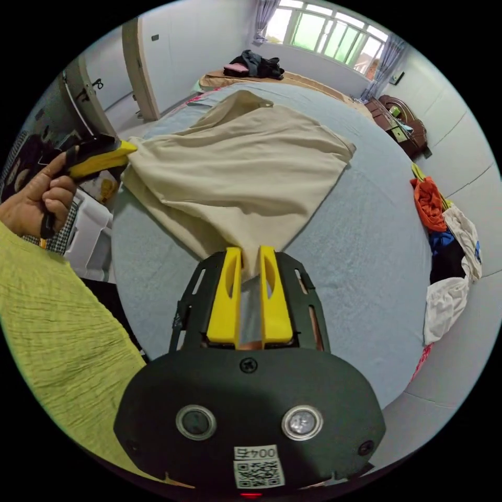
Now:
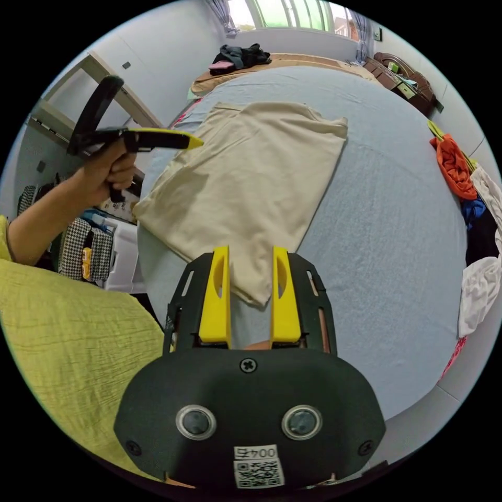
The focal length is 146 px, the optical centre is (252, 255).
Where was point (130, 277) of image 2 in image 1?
[85, 261]
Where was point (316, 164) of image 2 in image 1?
[322, 175]
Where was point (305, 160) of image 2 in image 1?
[313, 169]
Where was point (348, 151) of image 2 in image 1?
[346, 172]
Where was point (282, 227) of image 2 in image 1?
[290, 220]
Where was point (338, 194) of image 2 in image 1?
[336, 204]
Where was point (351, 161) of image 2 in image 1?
[347, 181]
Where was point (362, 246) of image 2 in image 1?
[352, 251]
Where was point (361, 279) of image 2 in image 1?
[351, 280]
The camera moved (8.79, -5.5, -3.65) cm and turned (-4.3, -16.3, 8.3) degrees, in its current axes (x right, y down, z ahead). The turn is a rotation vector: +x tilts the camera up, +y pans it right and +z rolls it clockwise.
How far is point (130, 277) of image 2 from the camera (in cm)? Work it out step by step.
In image 1: (85, 261)
Lens distortion: too large to triangulate
Depth by eye ≈ 132.7 cm
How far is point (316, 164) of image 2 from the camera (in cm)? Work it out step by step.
In image 1: (322, 175)
Lens distortion: too large to triangulate
Depth by eye ≈ 29.9 cm
